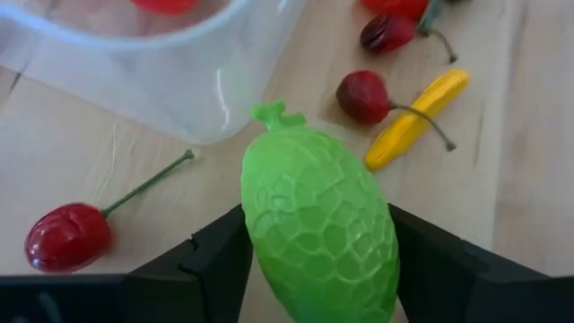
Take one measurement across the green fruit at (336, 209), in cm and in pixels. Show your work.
Actual size ≈ 3.9 cm
Edge pixels: (247, 232), (385, 198)
Size in pixels = √((385 − 247)² + (232 − 198)²) = 142 px
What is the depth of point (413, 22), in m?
0.14
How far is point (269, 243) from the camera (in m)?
0.07
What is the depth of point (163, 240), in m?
0.12
